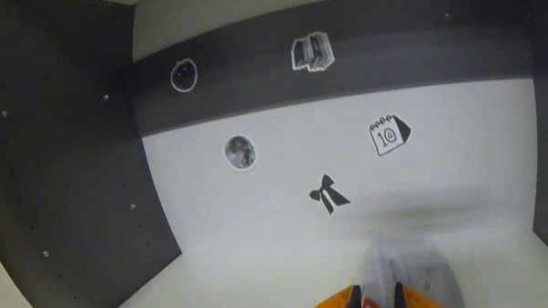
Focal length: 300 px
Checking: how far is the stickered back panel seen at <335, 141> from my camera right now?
Approx. 28.9 cm.

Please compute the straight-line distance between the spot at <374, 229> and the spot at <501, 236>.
Approx. 15.3 cm.

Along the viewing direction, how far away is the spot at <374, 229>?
Approx. 29.6 cm.

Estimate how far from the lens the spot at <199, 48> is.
Approx. 32.4 cm.

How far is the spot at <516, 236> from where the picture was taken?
Approx. 23.3 cm.

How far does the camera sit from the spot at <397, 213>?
Approx. 28.3 cm.

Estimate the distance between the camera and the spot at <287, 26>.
Approx. 28.1 cm.

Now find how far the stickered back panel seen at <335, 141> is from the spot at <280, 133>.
Approx. 5.9 cm.

